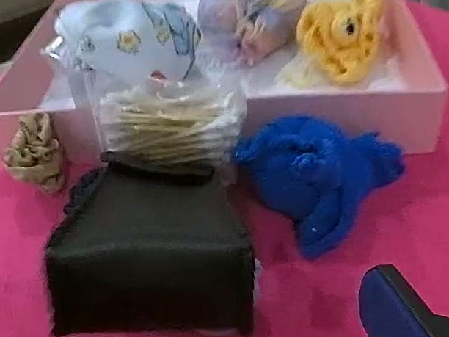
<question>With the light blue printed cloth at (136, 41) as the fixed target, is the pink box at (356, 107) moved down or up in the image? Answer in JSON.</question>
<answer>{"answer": "up"}</answer>
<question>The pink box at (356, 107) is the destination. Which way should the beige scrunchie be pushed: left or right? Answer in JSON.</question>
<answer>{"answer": "right"}</answer>
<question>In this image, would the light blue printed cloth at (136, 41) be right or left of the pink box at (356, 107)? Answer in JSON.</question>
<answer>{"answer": "left"}</answer>
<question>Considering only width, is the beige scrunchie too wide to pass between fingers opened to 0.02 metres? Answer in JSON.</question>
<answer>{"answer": true}</answer>
